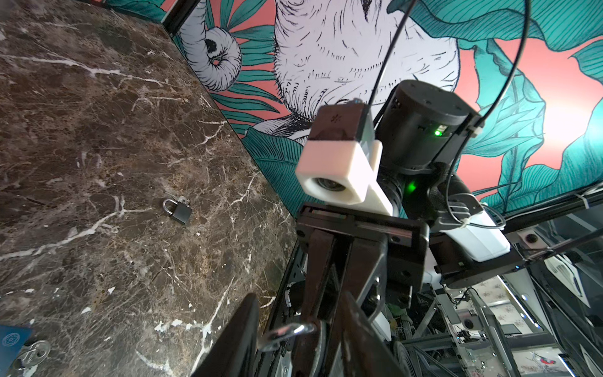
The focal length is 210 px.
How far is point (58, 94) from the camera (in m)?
0.319
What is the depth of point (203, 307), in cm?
35.8
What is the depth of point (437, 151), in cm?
18.1
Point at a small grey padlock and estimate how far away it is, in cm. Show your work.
Position in the image: (183, 211)
Edge pixels: (168, 199), (189, 217)
Span in pixels = √((189 − 168)² + (217 − 199)²) = 28 px
Real span ≈ 5.0 cm
Distance = focal length × real span / span in pixels = 210 × 5.0 / 28 = 37.5 cm
